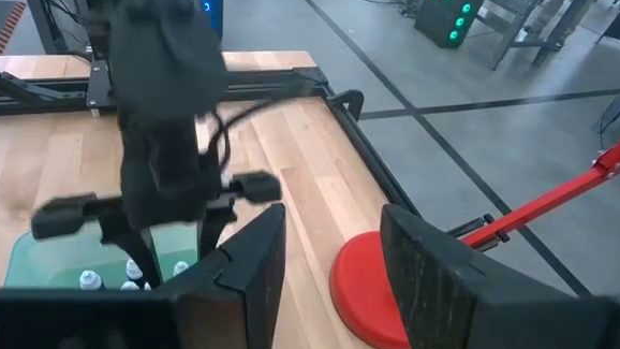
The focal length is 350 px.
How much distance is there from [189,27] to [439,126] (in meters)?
2.416

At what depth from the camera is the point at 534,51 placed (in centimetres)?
376.1

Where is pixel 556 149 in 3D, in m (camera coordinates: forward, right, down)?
(2.440, 1.687, -0.170)

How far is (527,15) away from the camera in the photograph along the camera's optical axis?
316.2 cm

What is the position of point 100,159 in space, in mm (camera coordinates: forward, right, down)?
(500, -310, -22)

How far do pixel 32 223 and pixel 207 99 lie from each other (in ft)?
0.515

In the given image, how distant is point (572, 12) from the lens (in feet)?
11.867

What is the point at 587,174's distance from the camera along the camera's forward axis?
340 mm

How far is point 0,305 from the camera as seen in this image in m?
0.034

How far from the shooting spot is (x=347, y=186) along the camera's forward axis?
55.3 cm

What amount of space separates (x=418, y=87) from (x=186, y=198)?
9.153ft

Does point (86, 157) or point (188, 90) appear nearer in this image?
point (188, 90)

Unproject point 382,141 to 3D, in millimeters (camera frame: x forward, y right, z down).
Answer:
(2167, 442, -205)

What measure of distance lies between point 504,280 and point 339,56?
303.2cm

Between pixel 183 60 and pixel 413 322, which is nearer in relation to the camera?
pixel 413 322

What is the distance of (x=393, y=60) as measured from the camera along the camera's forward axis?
3053mm

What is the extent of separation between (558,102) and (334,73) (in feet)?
6.335

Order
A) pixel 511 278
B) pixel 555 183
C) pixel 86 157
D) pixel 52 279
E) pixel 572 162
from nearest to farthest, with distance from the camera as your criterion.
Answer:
pixel 511 278, pixel 52 279, pixel 86 157, pixel 555 183, pixel 572 162

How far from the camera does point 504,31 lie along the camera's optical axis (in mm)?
3670

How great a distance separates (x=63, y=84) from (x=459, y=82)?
2.987 m

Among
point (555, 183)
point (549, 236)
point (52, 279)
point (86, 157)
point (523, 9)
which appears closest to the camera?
point (52, 279)

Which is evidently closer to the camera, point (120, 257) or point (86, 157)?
point (120, 257)

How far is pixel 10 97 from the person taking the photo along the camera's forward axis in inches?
20.23
